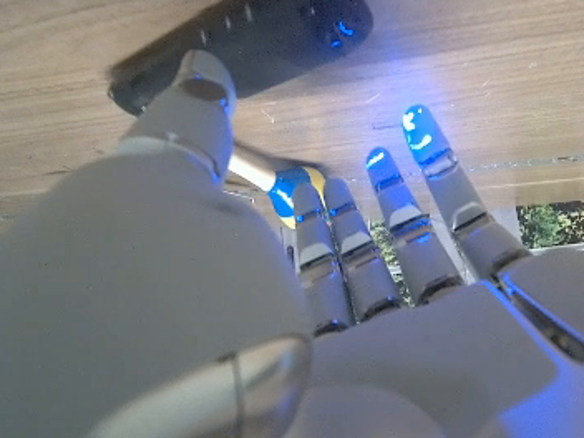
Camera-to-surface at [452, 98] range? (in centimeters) 21.9 cm
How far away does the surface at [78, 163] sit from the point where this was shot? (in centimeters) 34.7 cm
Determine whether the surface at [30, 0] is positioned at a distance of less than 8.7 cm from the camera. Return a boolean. false
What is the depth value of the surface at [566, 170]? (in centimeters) 36.7 cm
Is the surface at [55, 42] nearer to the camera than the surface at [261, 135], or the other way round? the surface at [55, 42]
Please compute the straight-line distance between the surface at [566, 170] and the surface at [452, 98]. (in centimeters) 25.9 cm
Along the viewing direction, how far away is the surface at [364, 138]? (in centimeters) 28.7 cm
